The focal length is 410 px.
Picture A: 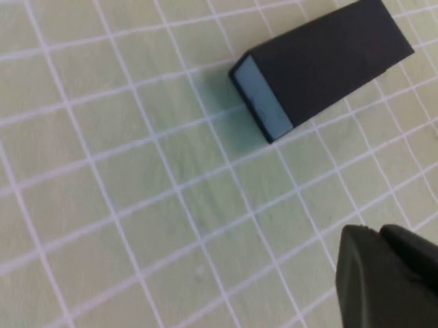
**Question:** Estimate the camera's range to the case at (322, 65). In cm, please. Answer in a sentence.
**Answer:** Seen from the camera, the case at (322, 65) lies at a depth of 33.1 centimeters.

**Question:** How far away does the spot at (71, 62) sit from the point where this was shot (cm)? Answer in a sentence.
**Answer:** From the lens, the spot at (71, 62) is about 29.4 centimeters away.

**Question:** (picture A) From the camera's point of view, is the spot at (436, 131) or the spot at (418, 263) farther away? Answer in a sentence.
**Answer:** Between the spot at (436, 131) and the spot at (418, 263), the one that lies farther from the camera is the spot at (436, 131).

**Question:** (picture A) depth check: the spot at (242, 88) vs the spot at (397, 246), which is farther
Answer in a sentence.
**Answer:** Of the spot at (242, 88) and the spot at (397, 246), the one farther from the camera is the spot at (242, 88).

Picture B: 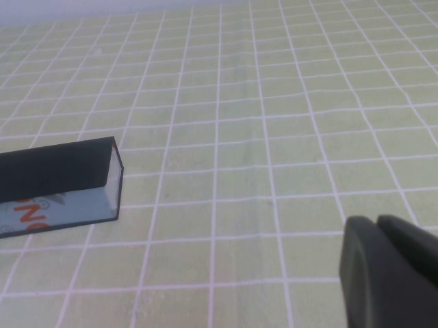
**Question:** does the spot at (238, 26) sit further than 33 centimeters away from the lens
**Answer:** yes

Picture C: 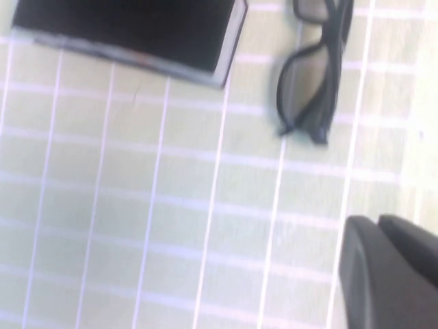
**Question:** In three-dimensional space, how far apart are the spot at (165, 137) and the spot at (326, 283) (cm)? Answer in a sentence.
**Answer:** The actual distance between the spot at (165, 137) and the spot at (326, 283) is close to 16.4 centimeters.

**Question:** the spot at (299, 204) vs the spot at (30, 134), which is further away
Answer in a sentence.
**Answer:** Of the spot at (299, 204) and the spot at (30, 134), the more remote from the camera is the spot at (30, 134).

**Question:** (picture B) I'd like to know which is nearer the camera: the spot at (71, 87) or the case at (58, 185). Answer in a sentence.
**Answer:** Between the spot at (71, 87) and the case at (58, 185), the one closer to the camera is the case at (58, 185).

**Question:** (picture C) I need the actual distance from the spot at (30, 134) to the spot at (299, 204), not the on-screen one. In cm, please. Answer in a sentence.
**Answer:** The spot at (30, 134) and the spot at (299, 204) sit about 23.4 centimeters from each other.

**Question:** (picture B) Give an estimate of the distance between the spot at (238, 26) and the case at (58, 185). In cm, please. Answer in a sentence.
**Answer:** Measured point to point, the spot at (238, 26) and the case at (58, 185) are 42.7 centimeters apart.

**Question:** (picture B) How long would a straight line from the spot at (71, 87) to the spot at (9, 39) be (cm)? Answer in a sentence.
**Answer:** Measured in 3D, the distance from the spot at (71, 87) to the spot at (9, 39) is 26.6 centimeters.

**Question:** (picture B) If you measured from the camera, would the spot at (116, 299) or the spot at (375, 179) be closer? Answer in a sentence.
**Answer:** Looking at the spot at (116, 299) and the spot at (375, 179), what sits nearer the lens is the spot at (116, 299).

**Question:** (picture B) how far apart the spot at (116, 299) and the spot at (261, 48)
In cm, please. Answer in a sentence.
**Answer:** distance from the spot at (116, 299) to the spot at (261, 48) is roughly 40.8 centimeters

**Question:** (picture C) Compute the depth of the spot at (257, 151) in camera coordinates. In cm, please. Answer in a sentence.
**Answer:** Looking through the camera, the spot at (257, 151) is about 31.2 centimeters away.

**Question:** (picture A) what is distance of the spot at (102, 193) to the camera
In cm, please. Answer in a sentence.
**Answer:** The distance from the camera to the spot at (102, 193) comes out to 27.5 centimeters.

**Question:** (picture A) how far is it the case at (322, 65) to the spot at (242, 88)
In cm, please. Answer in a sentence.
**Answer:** From the case at (322, 65) to the spot at (242, 88) it is 6.5 centimeters.

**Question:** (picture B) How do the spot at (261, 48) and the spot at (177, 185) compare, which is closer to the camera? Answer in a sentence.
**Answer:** The spot at (261, 48) and the spot at (177, 185) differ in depth, and the closer of them is the spot at (177, 185).

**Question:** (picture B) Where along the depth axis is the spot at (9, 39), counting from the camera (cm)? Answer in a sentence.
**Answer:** In camera coordinates, the spot at (9, 39) has a depth of 71.2 centimeters.

